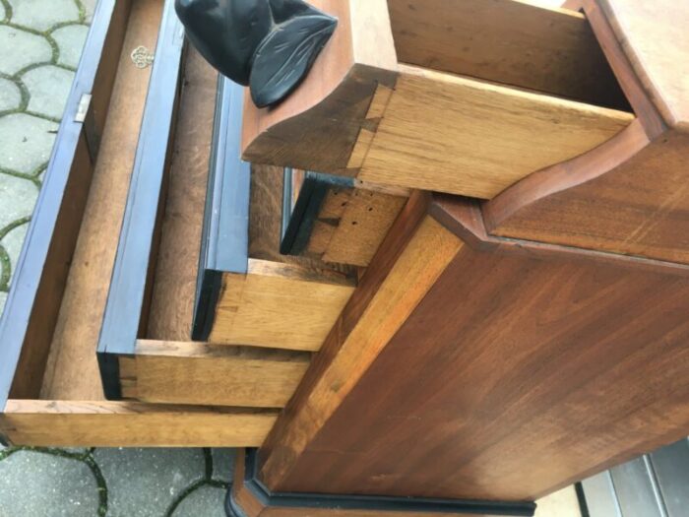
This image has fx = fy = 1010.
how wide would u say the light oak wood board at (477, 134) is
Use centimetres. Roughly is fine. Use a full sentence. From the image, the width of the light oak wood board at (477, 134) is estimated at 12 centimetres.
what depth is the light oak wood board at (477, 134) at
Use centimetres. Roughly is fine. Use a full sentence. The range from the camera to the light oak wood board at (477, 134) is 105 centimetres.
